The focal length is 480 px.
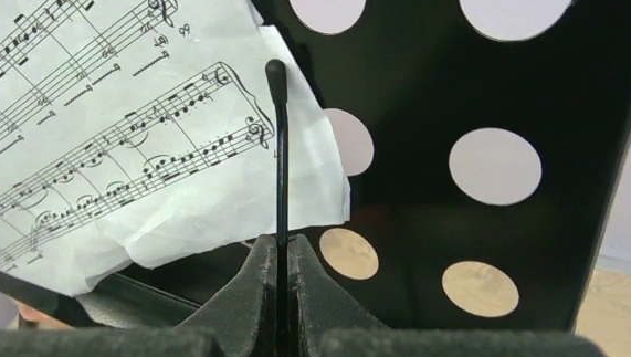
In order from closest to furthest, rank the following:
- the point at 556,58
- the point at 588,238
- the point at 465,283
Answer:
the point at 556,58, the point at 588,238, the point at 465,283

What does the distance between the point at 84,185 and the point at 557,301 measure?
17.7 centimetres

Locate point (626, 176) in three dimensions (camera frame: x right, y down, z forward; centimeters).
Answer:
(38.1, -0.2, 60.8)

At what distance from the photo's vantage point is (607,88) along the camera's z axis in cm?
12.8

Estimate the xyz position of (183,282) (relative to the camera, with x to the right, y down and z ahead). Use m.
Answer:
(-0.058, 0.045, 0.205)

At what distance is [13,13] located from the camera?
0.488ft

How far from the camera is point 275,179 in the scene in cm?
16.7

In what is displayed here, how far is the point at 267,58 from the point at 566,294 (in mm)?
123

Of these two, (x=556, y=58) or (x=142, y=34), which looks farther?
(x=142, y=34)

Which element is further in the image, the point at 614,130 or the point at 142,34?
the point at 142,34

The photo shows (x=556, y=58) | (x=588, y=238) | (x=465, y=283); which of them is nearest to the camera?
(x=556, y=58)

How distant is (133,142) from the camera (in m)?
0.172

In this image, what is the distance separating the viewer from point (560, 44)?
0.127 meters

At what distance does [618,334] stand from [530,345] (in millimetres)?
723

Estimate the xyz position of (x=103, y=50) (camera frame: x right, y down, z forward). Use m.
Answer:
(-0.071, -0.043, 0.157)

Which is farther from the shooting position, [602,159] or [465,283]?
[465,283]

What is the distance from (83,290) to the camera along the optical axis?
219mm

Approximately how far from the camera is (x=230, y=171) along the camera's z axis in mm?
170

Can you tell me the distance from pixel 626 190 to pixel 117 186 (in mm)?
643

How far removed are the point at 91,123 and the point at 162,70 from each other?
3.7 cm

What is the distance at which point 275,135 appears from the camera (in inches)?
6.23

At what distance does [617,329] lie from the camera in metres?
0.630

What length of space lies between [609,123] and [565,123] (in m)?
0.010
